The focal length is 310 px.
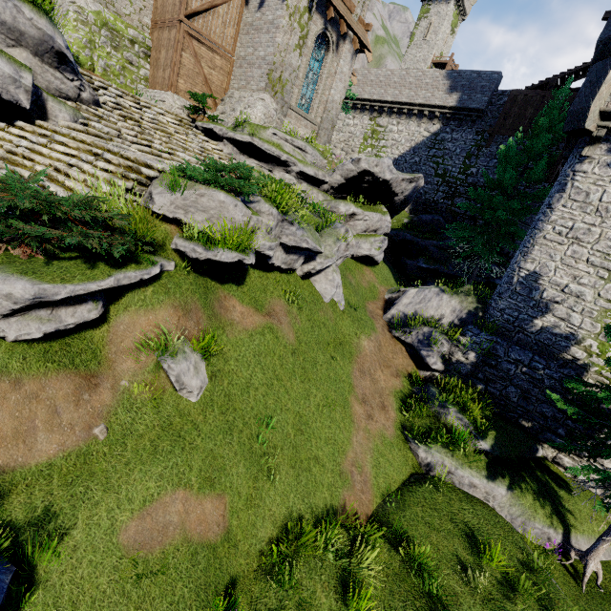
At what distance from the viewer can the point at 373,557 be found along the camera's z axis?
6.79 metres

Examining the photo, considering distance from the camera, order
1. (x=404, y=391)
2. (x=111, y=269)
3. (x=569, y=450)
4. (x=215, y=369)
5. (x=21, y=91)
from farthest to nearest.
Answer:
1. (x=404, y=391)
2. (x=569, y=450)
3. (x=21, y=91)
4. (x=215, y=369)
5. (x=111, y=269)

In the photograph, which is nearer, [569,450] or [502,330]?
[569,450]

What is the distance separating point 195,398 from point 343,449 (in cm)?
465

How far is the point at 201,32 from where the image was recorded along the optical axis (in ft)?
48.0

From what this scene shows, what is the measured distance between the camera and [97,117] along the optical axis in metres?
10.3

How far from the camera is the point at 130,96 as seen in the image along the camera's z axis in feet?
40.9

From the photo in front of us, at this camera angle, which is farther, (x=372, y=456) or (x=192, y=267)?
(x=372, y=456)

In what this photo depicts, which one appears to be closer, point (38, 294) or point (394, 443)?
point (38, 294)

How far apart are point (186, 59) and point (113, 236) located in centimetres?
1399

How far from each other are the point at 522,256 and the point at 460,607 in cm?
1121

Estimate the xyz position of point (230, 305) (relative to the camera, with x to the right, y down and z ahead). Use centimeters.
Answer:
(-202, 1, 825)

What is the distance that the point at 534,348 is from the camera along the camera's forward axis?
38.6 ft

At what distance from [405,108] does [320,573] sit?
31.7 metres

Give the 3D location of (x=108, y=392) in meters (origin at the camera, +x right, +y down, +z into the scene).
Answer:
(-3.52, 1.56, 5.46)

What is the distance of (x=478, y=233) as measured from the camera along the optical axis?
760 inches

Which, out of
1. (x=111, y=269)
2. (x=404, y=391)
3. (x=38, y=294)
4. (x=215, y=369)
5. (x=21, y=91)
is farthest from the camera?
(x=404, y=391)

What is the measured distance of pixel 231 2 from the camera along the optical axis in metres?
15.0

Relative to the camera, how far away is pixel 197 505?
5.53 metres

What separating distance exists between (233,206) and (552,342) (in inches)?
483

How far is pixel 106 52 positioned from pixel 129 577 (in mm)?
19890

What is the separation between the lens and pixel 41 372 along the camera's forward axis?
15.7 ft

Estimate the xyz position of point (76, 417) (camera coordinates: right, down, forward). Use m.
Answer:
(-3.74, 1.84, 5.00)
